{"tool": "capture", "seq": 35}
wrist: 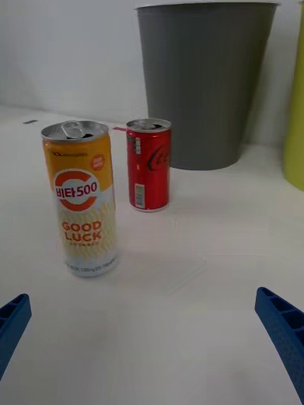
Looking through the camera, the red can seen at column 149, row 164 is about 0.35 meters away.
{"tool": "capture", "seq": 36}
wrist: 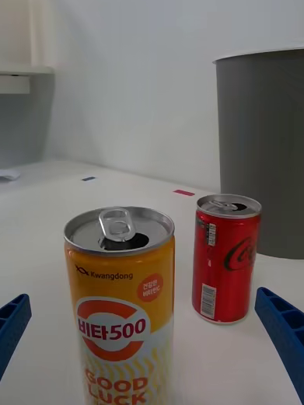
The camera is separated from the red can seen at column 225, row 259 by 0.24 meters.
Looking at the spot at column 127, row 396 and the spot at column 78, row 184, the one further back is the spot at column 78, row 184.
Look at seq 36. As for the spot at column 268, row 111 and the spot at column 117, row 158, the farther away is the spot at column 117, row 158.
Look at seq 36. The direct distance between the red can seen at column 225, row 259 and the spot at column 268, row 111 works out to 0.17 meters.
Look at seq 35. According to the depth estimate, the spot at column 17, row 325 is 0.13 meters from the camera.
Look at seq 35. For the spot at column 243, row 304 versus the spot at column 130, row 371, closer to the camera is the spot at column 130, row 371.
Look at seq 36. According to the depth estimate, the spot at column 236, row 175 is 0.38 meters from the camera.
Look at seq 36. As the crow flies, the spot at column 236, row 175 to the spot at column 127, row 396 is 0.29 meters.
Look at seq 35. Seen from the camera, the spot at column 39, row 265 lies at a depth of 0.30 meters.
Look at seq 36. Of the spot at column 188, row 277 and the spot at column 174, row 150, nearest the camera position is the spot at column 188, row 277.
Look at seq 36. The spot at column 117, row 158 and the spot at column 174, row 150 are 0.19 meters apart.
